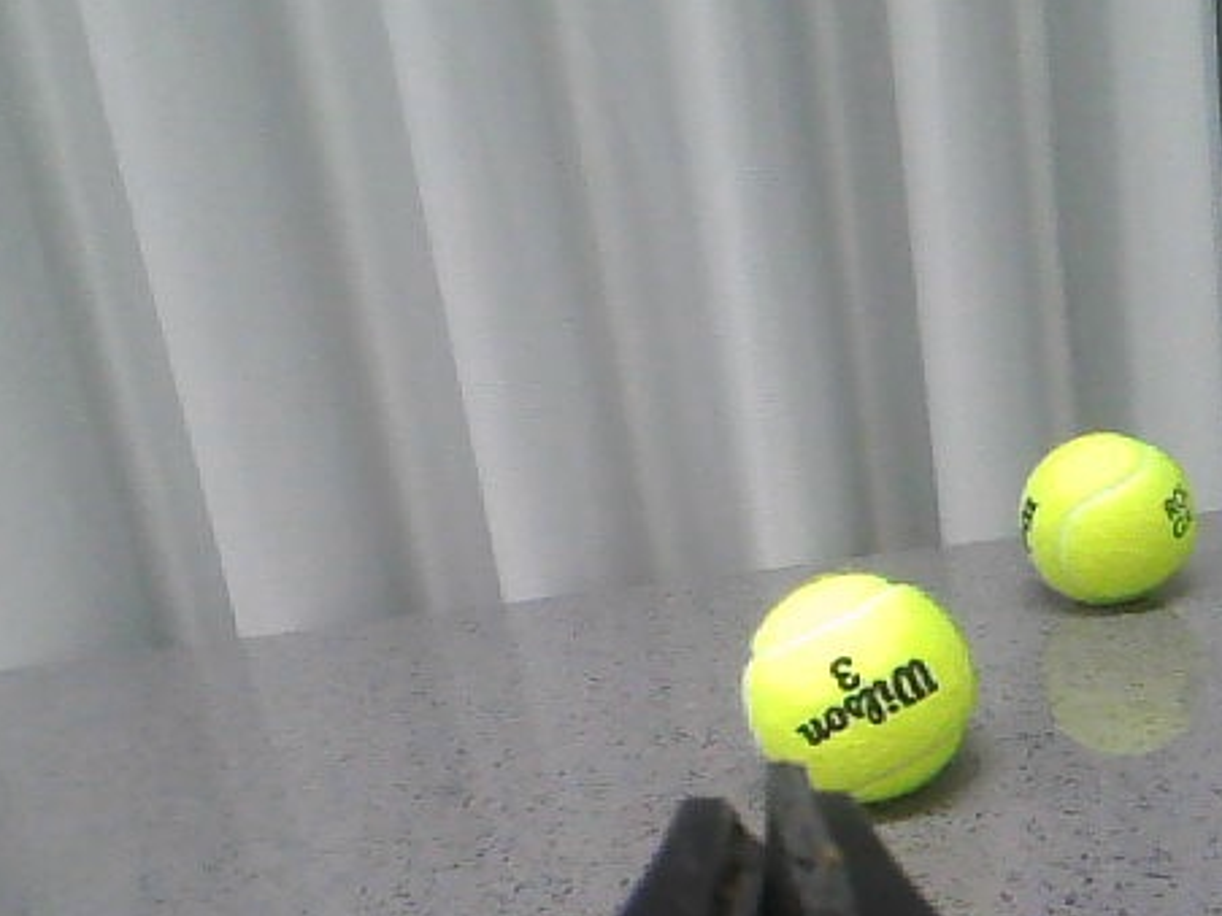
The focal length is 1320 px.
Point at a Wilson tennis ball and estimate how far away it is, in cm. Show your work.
Pixel: (861, 682)
Opposite edges: (751, 654), (969, 716)
Span in pixels = √((969 − 751)² + (716 − 654)²) = 227 px
Real span ≈ 6.5 cm
Depth = focal length × real span / span in pixels = 1320 × 6.5 / 227 = 37.8 cm
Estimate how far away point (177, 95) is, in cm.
61.6
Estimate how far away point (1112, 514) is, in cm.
50.4
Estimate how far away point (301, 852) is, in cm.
42.6
